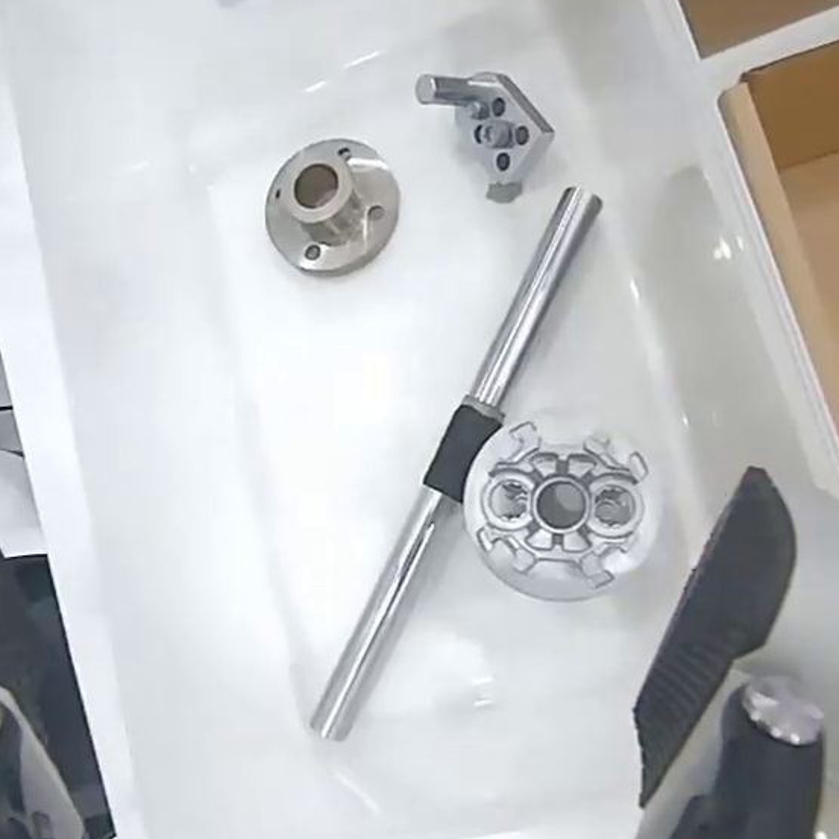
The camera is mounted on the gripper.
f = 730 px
**Find the true width of the flanged hub @ x=317, y=210. I need it in centimetres.**
5.7

**Out of the flanged hub @ x=317, y=210 and the toothed hub @ x=563, y=507, which is closer in?**
toothed hub

**Could you estimate how far the small bracket @ x=498, y=132 is from the camera (centimetres)?**
27.8

